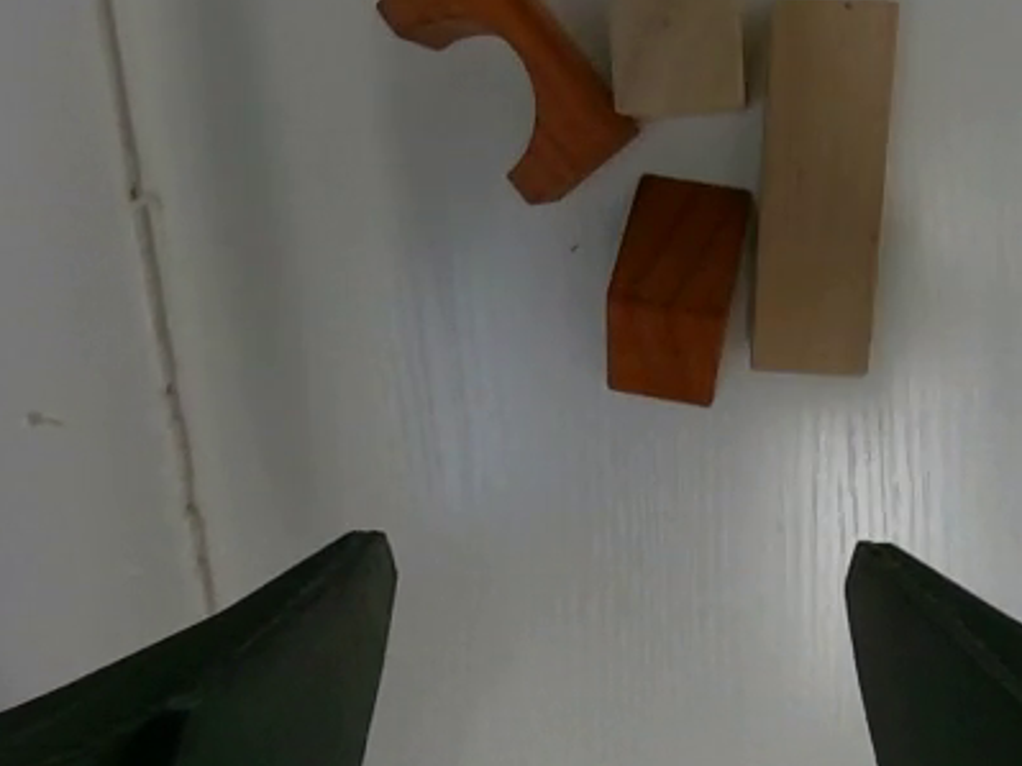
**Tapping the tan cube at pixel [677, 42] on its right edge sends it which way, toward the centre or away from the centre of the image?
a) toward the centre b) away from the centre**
a

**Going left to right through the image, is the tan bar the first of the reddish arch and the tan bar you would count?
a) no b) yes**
a

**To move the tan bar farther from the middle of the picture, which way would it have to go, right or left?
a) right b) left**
a

